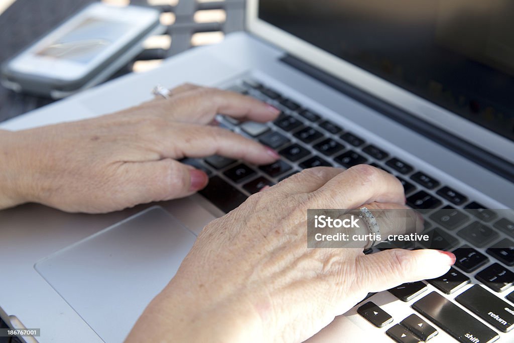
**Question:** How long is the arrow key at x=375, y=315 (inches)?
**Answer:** 0.6 inches.

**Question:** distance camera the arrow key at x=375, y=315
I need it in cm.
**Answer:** 41.8 centimeters.

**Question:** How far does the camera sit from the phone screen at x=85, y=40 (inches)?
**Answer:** 24.3 inches.

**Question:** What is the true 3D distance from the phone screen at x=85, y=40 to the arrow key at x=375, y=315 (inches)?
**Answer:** 12.2 inches.

